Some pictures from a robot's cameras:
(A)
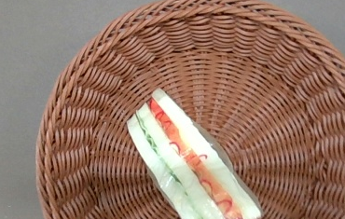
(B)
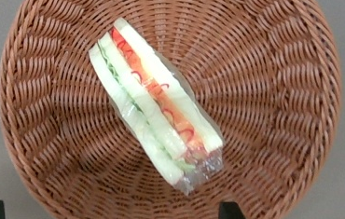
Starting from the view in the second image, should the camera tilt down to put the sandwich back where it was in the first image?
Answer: no
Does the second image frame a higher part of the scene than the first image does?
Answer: no
